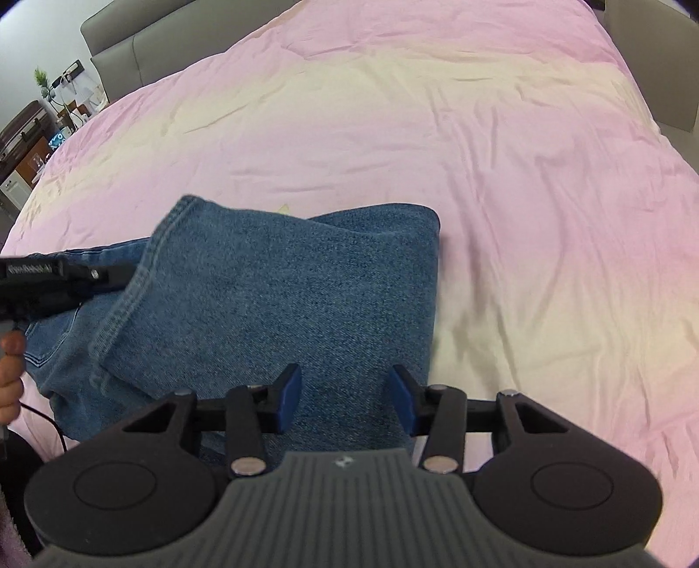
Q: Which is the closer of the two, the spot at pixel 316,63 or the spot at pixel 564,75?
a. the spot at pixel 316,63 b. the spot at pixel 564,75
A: b
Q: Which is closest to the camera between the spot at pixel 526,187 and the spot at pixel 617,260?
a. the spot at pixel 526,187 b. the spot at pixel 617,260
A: b
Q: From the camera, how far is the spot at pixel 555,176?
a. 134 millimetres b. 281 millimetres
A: b
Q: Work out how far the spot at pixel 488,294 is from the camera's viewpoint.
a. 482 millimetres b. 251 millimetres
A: b
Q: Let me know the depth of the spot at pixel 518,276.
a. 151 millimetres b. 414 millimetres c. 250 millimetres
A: c
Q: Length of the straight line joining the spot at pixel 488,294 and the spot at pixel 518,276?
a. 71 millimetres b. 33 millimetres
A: b
